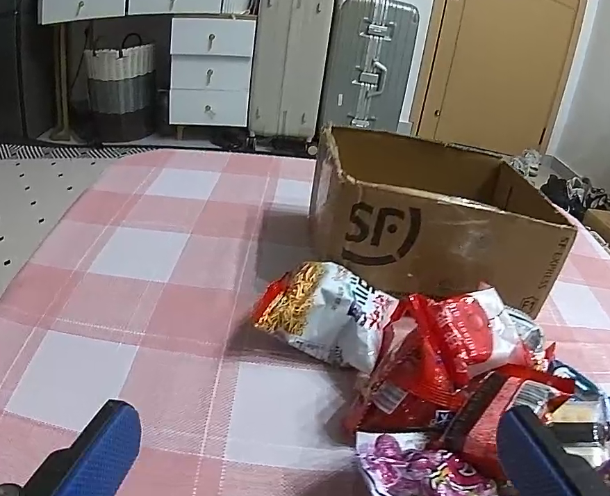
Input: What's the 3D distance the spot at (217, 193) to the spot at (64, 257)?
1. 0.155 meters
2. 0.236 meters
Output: 2
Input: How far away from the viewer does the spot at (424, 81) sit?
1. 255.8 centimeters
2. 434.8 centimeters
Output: 1
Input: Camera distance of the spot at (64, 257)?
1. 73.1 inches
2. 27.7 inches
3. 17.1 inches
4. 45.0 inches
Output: 3
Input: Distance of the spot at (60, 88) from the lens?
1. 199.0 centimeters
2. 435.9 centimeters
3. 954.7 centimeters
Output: 1
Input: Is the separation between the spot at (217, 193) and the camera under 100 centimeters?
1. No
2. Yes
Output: 2
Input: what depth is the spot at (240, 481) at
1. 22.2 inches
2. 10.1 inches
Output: 2
